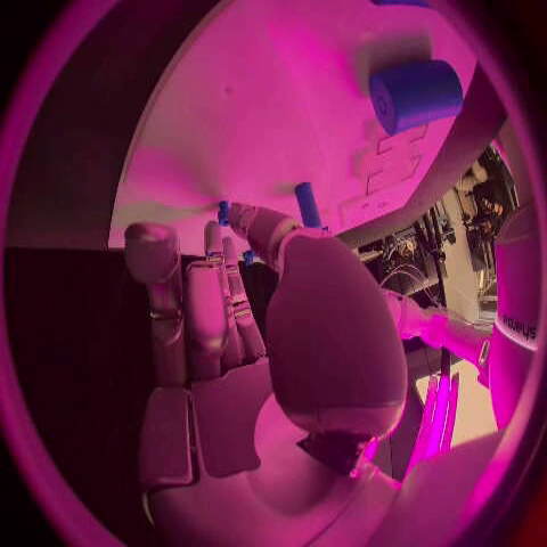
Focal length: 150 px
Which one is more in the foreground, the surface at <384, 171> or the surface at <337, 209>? surface at <384, 171>
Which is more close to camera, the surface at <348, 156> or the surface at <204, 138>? surface at <204, 138>
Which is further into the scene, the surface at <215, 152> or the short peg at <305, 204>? short peg at <305, 204>
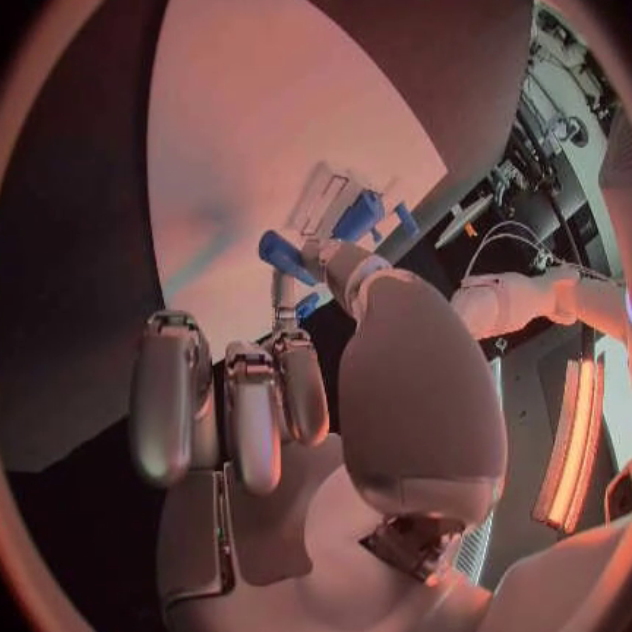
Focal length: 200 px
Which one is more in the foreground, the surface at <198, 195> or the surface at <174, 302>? surface at <198, 195>
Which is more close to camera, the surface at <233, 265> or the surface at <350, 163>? surface at <350, 163>
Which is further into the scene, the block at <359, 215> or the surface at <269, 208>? block at <359, 215>
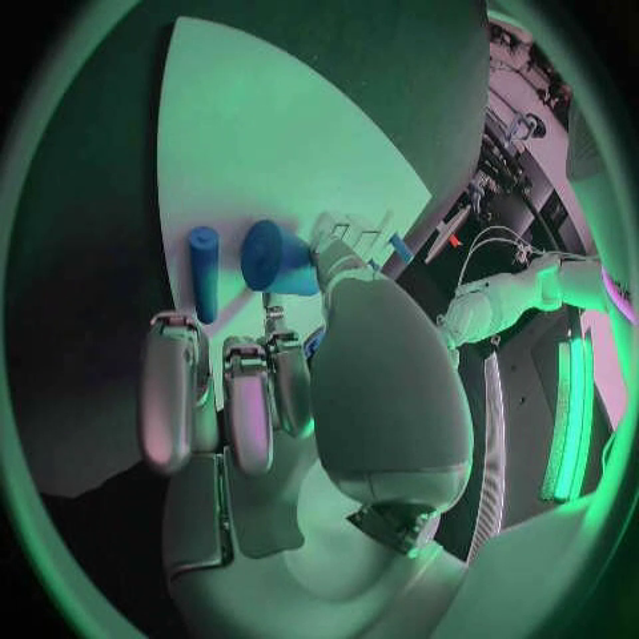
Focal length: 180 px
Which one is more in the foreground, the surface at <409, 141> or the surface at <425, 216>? surface at <409, 141>
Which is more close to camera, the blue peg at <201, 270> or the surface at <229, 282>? blue peg at <201, 270>
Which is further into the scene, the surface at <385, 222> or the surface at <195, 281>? surface at <385, 222>
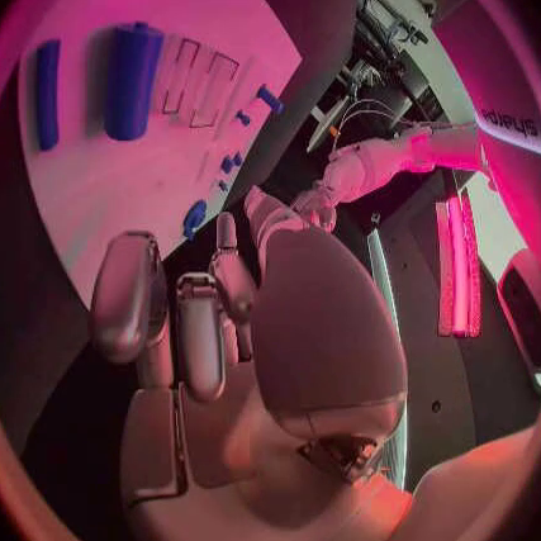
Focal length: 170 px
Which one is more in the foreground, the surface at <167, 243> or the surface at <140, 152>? surface at <140, 152>
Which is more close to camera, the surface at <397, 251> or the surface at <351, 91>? surface at <351, 91>
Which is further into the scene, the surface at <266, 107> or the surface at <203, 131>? surface at <266, 107>
